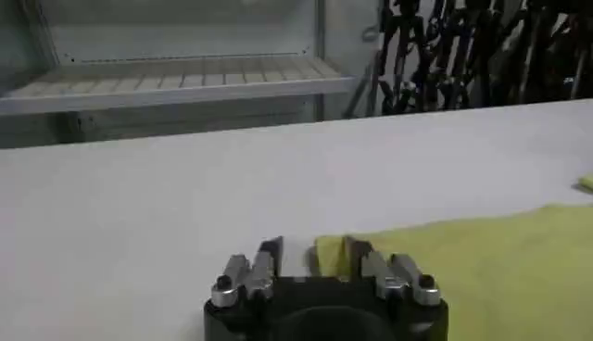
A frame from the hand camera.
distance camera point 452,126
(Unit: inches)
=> I'd say 17.5 in.
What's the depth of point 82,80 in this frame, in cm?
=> 86.7 cm from the camera.
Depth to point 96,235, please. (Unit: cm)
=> I'd estimate 24.6 cm.
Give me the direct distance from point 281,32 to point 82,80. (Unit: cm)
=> 66.5 cm
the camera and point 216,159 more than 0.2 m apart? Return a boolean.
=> true
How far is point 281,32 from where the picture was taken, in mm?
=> Looks like 1128 mm.
